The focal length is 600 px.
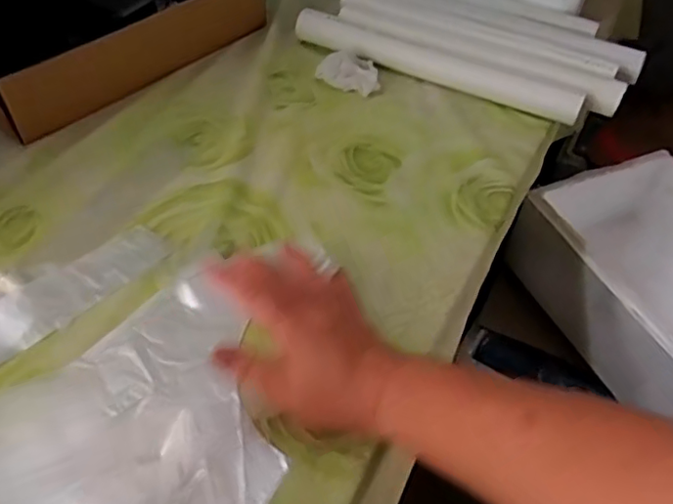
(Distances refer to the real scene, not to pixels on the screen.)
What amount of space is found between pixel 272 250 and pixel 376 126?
0.803ft

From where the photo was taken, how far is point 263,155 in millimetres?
617

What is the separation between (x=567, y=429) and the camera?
0.314 meters

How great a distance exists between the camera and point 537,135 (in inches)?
25.73

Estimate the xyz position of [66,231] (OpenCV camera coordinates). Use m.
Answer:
(-0.249, -0.019, 0.553)

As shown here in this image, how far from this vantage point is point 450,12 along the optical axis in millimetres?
741

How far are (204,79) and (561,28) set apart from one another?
43.0cm

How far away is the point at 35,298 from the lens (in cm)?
49.8

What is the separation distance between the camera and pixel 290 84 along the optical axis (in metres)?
0.721

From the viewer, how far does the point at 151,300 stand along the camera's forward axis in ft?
1.654

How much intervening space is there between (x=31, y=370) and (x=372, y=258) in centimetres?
29.2

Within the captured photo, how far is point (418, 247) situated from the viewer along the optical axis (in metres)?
0.550

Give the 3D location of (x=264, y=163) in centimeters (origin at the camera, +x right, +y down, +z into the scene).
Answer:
(-7.3, -9.0, 61.0)

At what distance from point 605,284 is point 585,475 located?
51.4cm

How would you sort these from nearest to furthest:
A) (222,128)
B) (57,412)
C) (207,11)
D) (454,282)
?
1. (57,412)
2. (454,282)
3. (222,128)
4. (207,11)

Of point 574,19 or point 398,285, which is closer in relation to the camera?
point 398,285

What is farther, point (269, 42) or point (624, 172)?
point (624, 172)

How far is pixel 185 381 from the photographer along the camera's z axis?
0.457 metres

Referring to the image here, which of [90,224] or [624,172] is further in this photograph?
[624,172]

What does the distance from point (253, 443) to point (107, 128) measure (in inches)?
15.64

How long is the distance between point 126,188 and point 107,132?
9.2 cm

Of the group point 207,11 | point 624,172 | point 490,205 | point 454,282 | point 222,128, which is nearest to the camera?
point 454,282

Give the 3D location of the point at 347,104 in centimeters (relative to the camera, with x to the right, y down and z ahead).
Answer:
(1.3, -17.0, 68.8)
